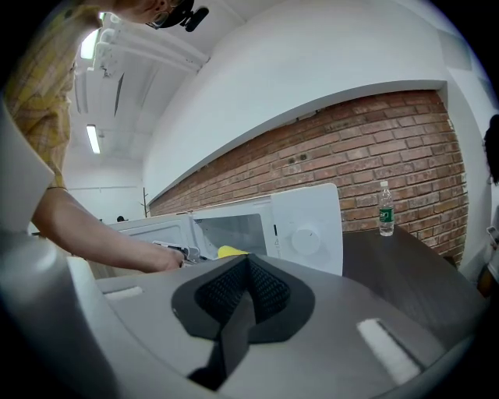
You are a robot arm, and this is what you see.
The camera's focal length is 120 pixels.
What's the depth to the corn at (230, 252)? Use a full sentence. From the lens, the corn at (230, 252) is about 34.9 centimetres away.
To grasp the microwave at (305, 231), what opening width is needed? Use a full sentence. The true width of the microwave at (305, 231) is 3.7 centimetres.
